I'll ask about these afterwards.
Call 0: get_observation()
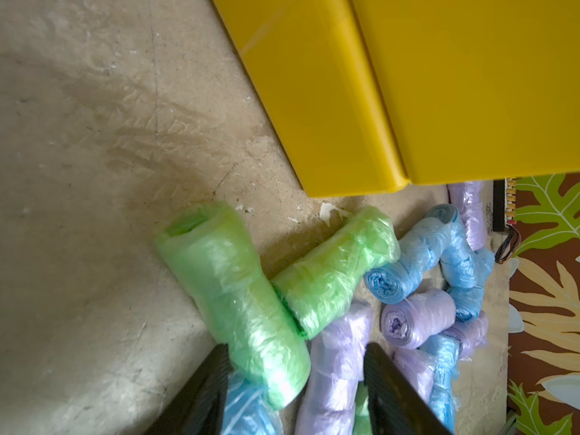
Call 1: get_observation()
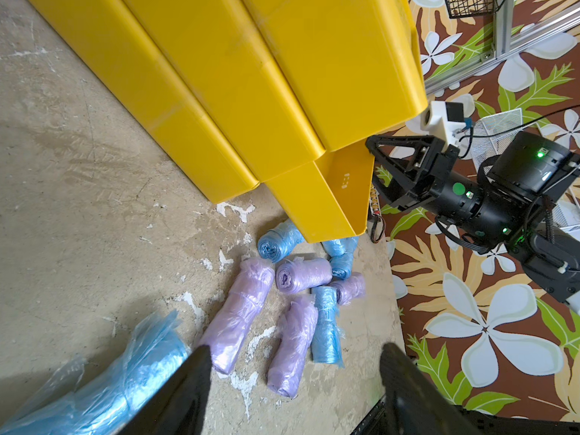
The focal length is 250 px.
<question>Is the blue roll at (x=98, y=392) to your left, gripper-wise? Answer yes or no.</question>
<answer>yes</answer>
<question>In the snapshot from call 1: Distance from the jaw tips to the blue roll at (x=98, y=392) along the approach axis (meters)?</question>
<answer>0.028</answer>
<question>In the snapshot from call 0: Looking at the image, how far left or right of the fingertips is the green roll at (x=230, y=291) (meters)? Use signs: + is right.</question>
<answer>-0.031</answer>
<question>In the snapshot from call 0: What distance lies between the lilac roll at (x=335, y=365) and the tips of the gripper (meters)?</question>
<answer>0.080</answer>
